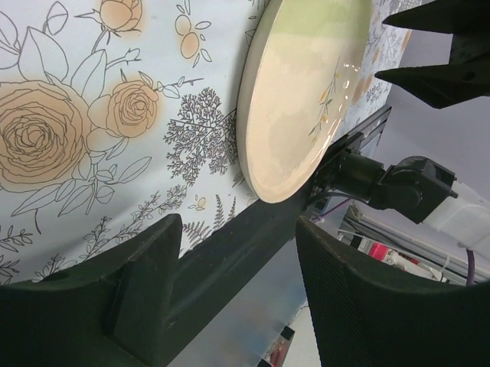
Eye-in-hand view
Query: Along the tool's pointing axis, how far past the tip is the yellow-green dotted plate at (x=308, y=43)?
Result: Around 6.0 inches
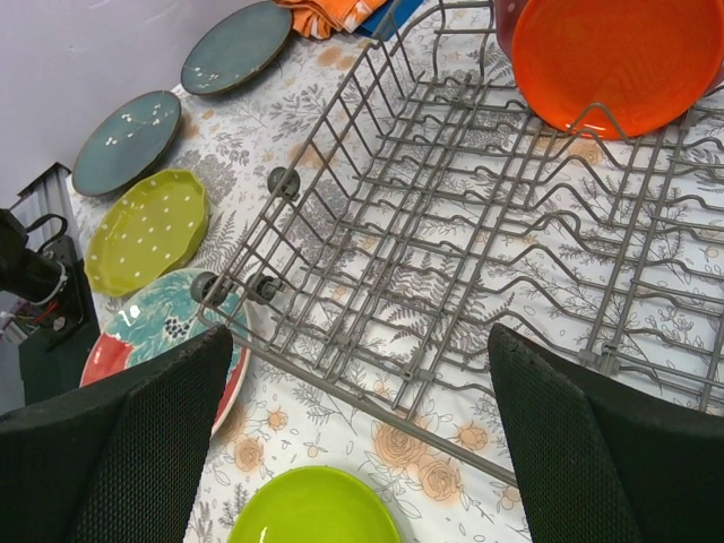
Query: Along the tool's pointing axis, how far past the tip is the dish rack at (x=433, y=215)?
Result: Around 9.4 inches
